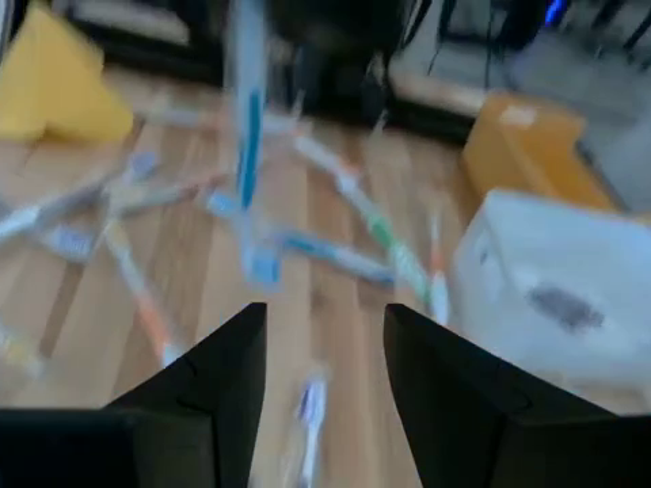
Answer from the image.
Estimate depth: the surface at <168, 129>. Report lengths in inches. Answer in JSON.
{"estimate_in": 17.8}
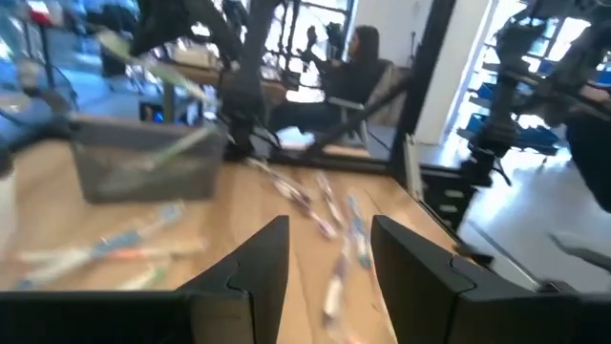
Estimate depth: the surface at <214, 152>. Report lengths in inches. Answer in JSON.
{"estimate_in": 19.3}
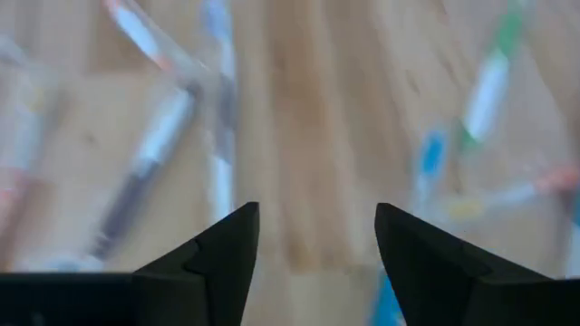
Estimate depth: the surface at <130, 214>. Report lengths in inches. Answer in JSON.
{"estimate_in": 6.8}
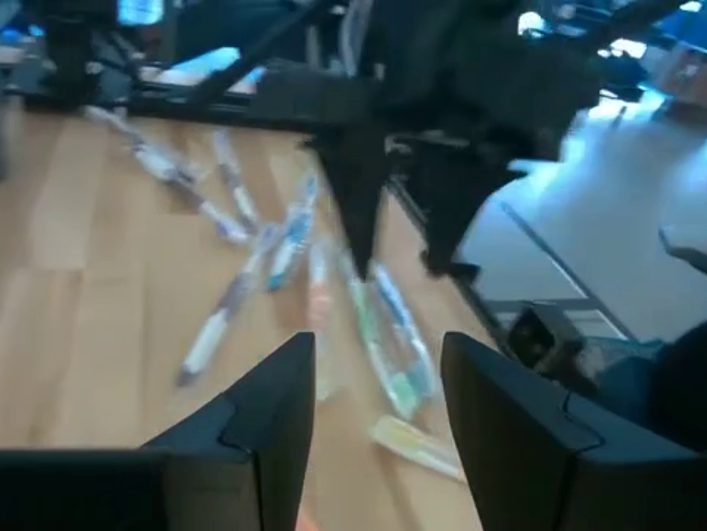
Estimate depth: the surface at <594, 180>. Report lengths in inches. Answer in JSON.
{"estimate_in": 133.0}
